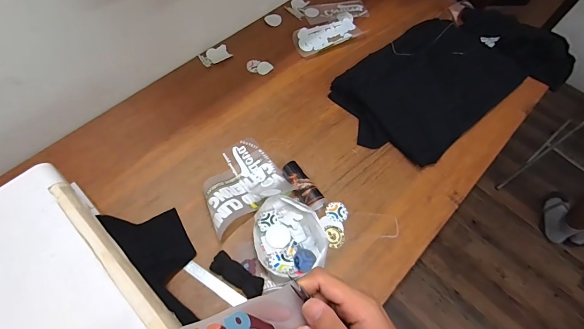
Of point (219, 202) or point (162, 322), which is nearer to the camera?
point (162, 322)

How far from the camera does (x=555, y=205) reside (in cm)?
178.1

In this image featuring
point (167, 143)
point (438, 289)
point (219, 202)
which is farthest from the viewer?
point (438, 289)

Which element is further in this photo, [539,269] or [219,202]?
[539,269]

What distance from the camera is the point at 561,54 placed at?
1.167 metres

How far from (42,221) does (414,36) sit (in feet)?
3.932

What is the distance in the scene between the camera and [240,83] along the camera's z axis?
3.383 feet

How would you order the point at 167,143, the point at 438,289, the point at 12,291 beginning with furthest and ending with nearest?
the point at 438,289 > the point at 167,143 > the point at 12,291

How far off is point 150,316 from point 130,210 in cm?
33.1

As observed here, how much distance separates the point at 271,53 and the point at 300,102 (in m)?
0.241

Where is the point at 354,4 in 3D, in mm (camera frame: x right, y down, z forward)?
(243, -628, 1276)

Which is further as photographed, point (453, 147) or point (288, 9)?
point (288, 9)

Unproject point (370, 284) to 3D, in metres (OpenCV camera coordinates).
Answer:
(0.176, 0.272, 0.750)

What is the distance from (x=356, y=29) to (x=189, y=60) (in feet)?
2.022

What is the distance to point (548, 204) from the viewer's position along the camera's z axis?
1804 millimetres

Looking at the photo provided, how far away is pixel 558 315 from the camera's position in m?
1.570

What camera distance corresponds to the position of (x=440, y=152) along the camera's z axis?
3.174 ft

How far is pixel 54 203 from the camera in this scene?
60.7 centimetres

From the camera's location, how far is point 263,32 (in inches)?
45.82

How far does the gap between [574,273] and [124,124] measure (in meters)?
2.111

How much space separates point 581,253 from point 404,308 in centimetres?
96.4

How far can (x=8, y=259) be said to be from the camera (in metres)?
0.552

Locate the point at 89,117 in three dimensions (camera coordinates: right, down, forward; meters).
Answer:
(-0.634, -0.147, 0.960)
